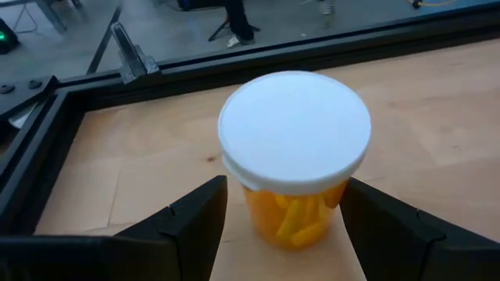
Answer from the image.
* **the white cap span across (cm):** 4.9
